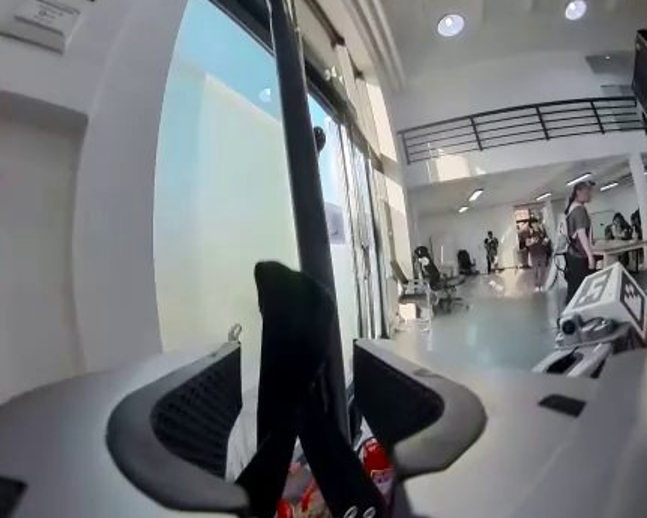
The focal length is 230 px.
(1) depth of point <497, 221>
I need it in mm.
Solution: 4826 millimeters
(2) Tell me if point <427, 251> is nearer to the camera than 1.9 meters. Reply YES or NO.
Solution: NO
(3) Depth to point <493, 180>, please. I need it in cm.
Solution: 407.5 centimeters
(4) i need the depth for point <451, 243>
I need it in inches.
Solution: 209.1 inches
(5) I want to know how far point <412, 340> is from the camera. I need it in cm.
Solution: 271.7 centimeters
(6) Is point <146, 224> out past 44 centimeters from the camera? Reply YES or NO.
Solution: NO
